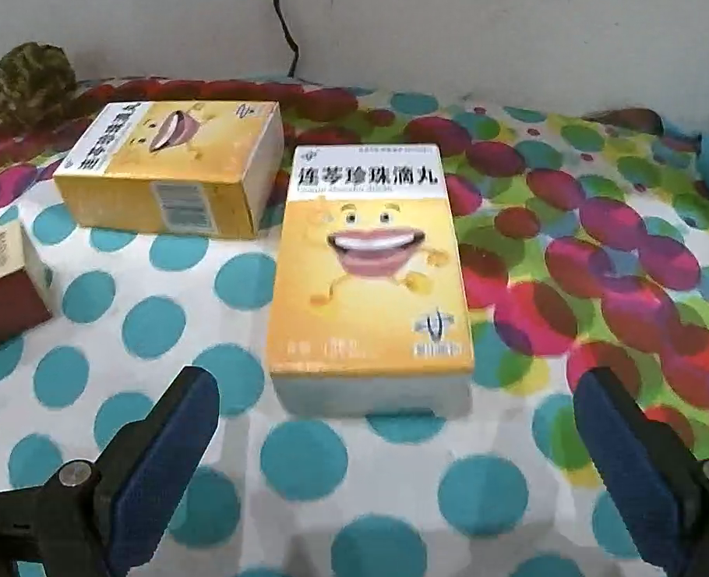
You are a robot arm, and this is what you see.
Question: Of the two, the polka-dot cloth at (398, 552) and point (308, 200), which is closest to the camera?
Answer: The polka-dot cloth at (398, 552)

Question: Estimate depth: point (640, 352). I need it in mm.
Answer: 141 mm

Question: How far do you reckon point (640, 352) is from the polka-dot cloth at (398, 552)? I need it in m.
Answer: 0.102 m

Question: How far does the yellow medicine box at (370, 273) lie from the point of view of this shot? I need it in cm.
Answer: 12.8 cm

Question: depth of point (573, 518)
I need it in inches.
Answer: 4.4 in

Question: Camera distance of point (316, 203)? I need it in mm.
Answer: 144 mm

